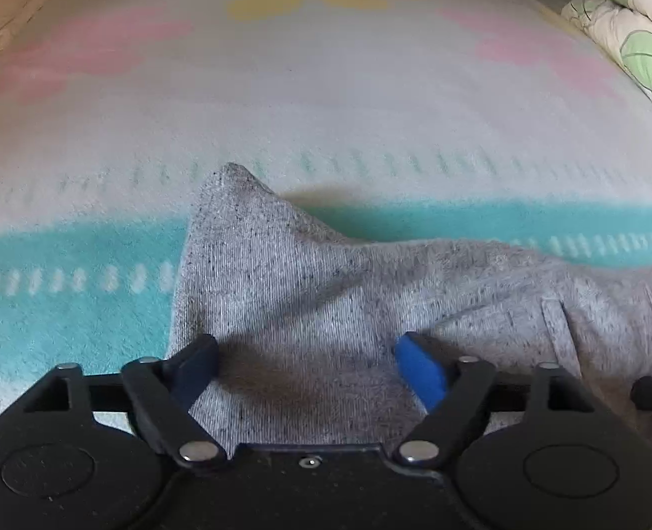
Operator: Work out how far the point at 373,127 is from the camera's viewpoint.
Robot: 26.4 cm
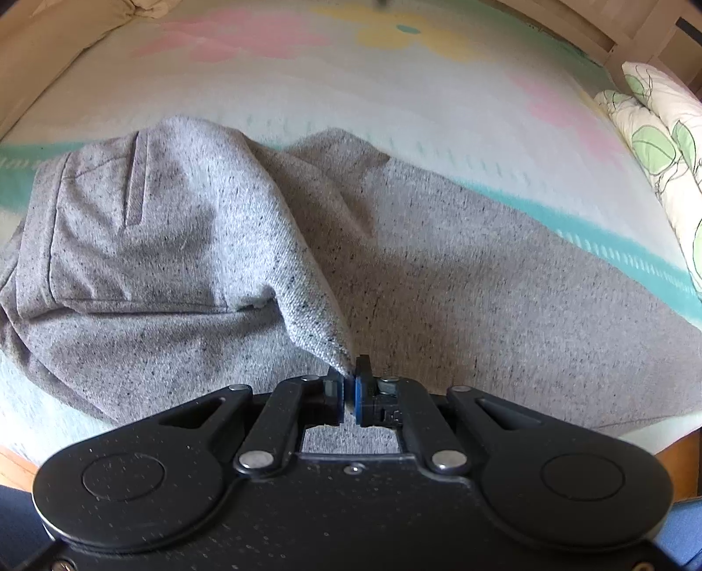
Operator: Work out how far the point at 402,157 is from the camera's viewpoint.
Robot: 27.3 cm
